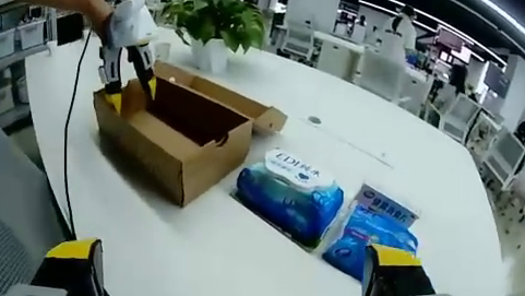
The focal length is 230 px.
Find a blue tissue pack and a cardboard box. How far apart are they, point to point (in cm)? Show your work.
Blue tissue pack: pixel (281, 188), depth ≈ 30.1 cm
Cardboard box: pixel (189, 139), depth ≈ 45.4 cm
Gap across the image ≈ 16.6 cm
Depth gap = 45.4 - 30.1 = 15.3 cm
Total distance = √(gap across the image² + depth gap²) = √(16.6² + 15.3²) = 22.6 cm
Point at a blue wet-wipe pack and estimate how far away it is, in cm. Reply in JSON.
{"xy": [368, 226], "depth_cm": 24.4}
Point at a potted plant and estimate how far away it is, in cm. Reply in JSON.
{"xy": [219, 24], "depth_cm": 70.3}
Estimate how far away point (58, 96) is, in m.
0.552
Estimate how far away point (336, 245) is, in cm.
25.2
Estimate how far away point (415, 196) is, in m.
0.386
